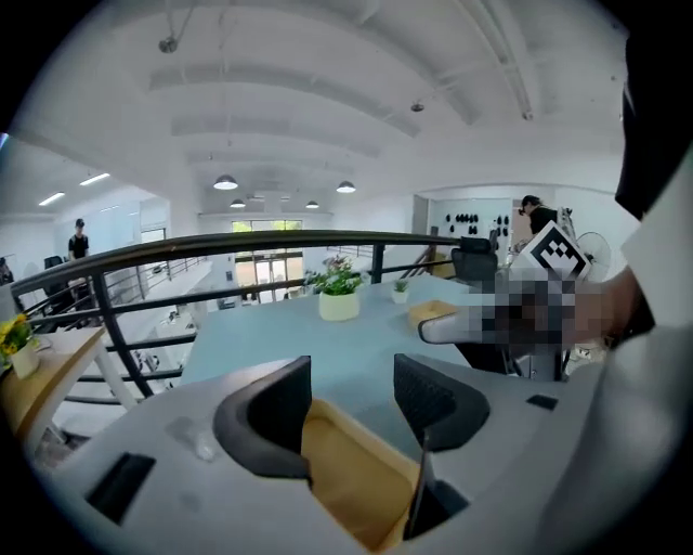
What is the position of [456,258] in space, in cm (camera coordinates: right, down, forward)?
(104.8, -16.7, 145.2)

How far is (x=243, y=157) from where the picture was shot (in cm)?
348.9

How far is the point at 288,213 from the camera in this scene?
19.563 feet

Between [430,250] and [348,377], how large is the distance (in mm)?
3991

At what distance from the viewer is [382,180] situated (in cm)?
459.4

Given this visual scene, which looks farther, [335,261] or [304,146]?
[304,146]

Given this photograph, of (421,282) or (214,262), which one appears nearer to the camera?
(421,282)

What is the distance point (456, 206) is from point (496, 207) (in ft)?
3.988

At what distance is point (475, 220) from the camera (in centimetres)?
396.5

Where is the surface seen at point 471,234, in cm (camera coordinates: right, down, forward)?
(360.1, -121.2, 414.8)

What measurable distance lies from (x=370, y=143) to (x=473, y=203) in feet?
11.141

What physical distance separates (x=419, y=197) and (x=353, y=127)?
2.683 m

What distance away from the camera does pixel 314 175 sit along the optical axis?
4986mm

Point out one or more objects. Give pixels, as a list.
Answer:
- container (347, 466)

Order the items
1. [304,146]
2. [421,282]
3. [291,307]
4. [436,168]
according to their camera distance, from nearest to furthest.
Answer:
1. [291,307]
2. [421,282]
3. [436,168]
4. [304,146]

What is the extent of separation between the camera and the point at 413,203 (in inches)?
167.59

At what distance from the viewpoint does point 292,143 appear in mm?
3416

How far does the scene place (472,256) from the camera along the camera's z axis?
1.403 metres
